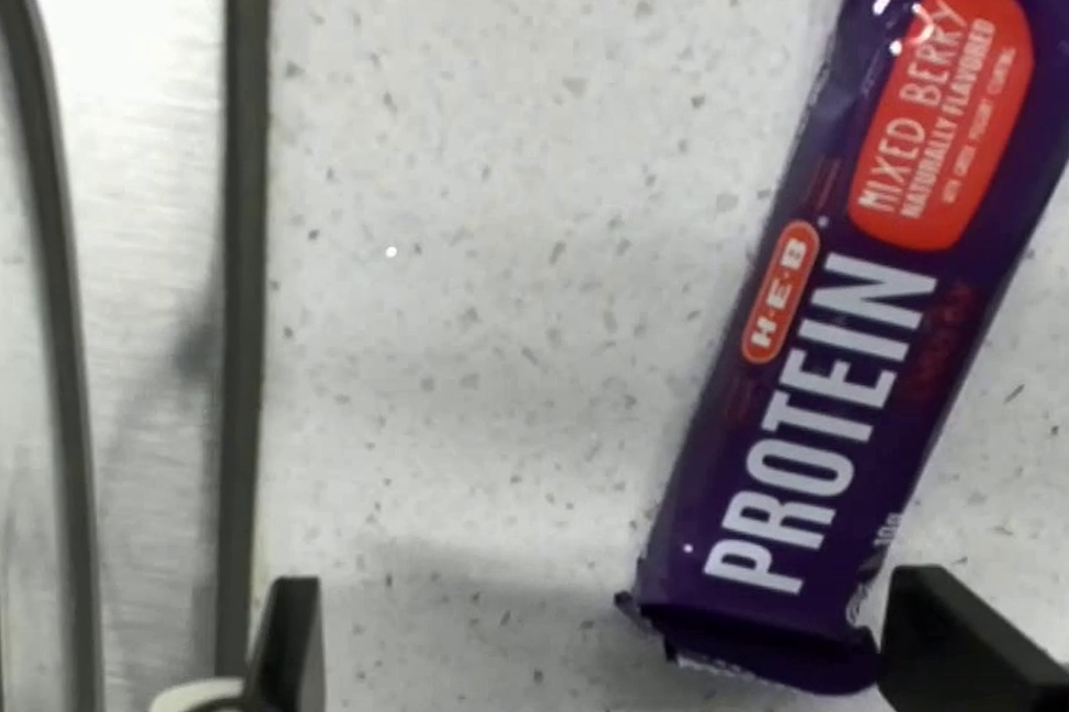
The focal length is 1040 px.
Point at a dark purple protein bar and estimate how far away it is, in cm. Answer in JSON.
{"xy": [964, 72], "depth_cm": 15.0}
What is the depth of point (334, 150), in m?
0.17
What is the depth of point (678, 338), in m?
0.18
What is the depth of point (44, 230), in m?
0.17
